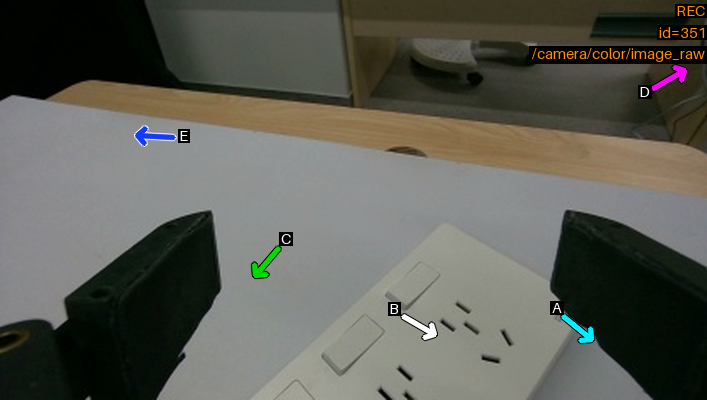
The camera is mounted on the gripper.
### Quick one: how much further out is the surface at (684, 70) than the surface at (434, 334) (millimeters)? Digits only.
1082

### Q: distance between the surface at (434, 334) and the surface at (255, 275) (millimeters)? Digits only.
121

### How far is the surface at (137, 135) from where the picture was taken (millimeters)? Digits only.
385

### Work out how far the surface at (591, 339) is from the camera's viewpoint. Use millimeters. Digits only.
185

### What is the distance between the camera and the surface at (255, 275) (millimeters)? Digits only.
235

